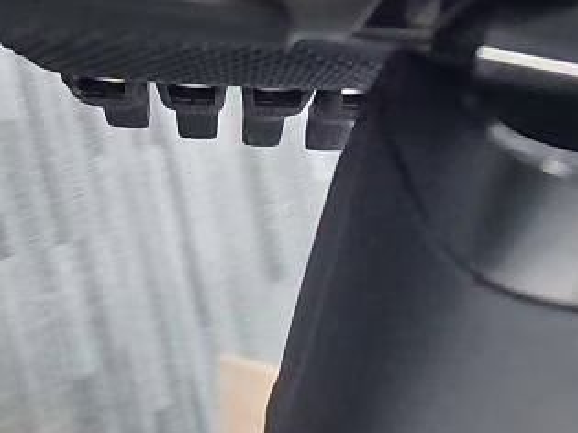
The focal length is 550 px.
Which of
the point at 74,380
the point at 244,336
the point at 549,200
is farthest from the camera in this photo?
the point at 244,336

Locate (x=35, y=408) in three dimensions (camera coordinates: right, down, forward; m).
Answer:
(-0.280, 0.212, 0.587)

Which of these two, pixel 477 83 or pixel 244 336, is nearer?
pixel 477 83

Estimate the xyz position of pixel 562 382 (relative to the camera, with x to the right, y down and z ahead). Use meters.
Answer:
(0.023, 0.014, 0.049)

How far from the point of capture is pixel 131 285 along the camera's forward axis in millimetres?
653

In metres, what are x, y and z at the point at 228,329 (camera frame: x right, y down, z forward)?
(-0.083, 0.150, 0.729)

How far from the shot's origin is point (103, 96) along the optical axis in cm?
11.1

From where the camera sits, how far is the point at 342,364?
0.181 feet

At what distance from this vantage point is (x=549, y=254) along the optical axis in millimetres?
45

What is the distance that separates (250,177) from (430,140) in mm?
713

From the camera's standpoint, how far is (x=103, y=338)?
2.073 feet

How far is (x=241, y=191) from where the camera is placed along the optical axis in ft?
2.451

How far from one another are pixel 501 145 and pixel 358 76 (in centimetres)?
3.0

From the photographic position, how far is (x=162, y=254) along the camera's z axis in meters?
0.677

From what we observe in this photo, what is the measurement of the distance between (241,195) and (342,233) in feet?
2.282

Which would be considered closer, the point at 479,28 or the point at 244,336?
the point at 479,28

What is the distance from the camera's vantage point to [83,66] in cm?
7.8

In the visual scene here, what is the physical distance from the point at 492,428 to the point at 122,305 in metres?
0.641

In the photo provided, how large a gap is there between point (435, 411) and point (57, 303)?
0.624m

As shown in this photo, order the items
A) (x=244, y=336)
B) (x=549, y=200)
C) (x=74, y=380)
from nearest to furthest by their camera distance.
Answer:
(x=549, y=200), (x=74, y=380), (x=244, y=336)

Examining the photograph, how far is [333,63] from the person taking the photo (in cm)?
6.7
